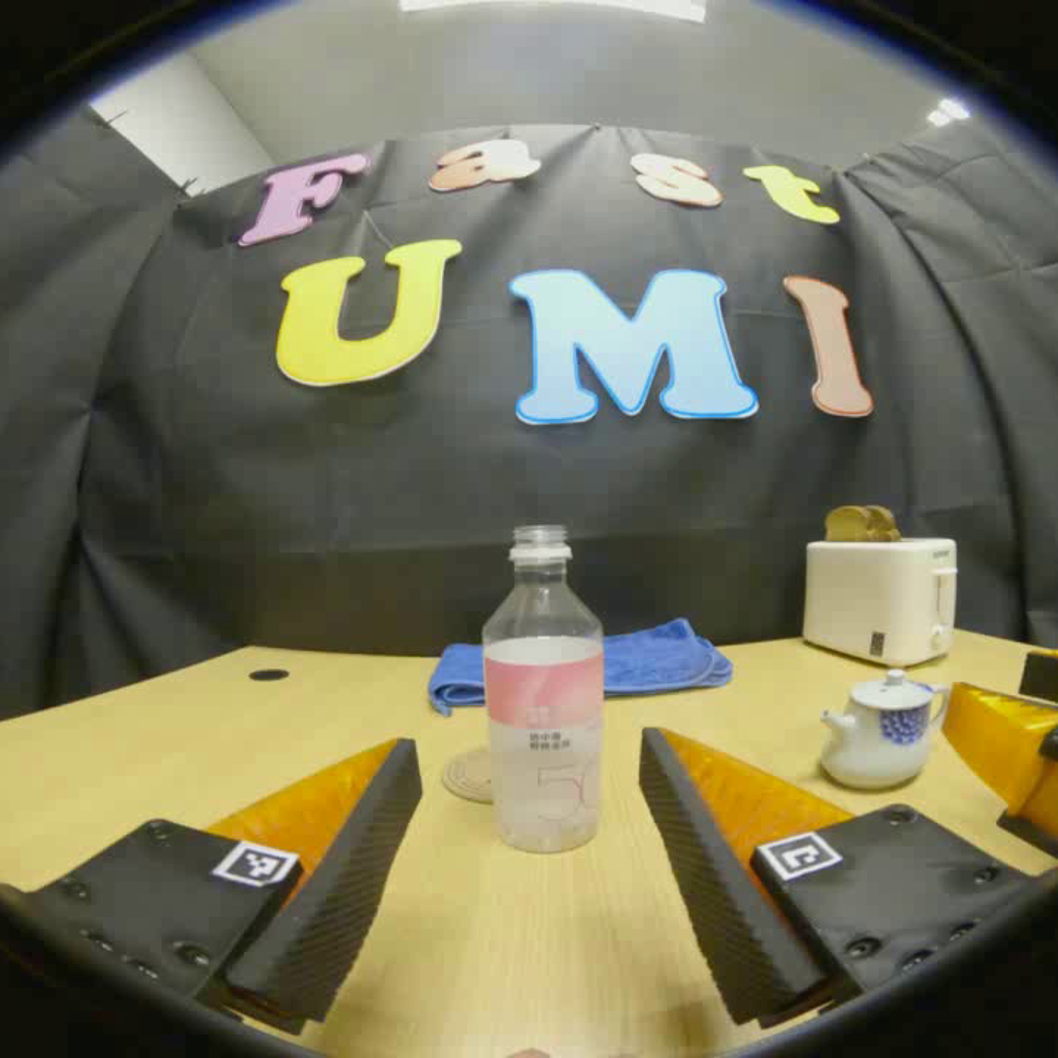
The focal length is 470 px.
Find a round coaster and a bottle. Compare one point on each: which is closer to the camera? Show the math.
Round coaster: at (465, 773), depth: about 32.3 cm
Bottle: at (544, 641), depth: about 21.9 cm
Depths: 21.9 < 32.3
Answer: bottle
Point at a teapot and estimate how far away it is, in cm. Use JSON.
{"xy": [883, 729], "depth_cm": 19.0}
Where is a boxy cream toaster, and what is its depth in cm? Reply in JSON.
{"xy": [883, 585], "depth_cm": 43.4}
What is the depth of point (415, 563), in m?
0.67
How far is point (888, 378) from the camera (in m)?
0.66
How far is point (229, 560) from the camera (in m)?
0.69
